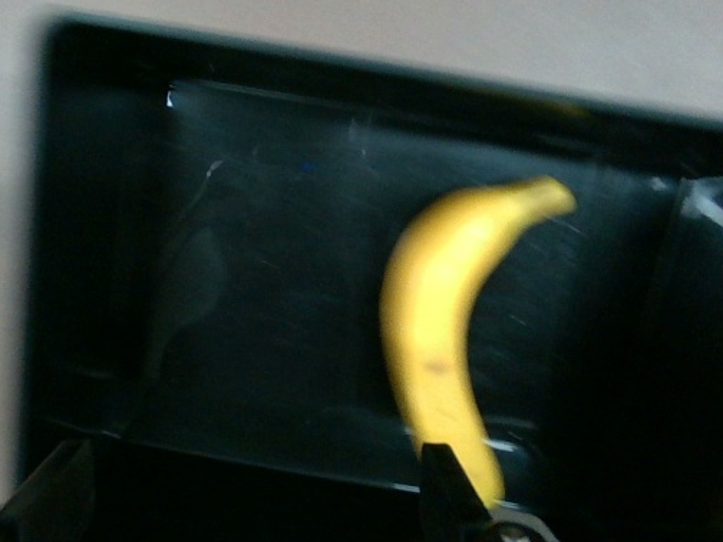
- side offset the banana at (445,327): Right by 9 cm.
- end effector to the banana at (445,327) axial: 12 cm.
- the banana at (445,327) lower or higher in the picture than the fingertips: Higher.
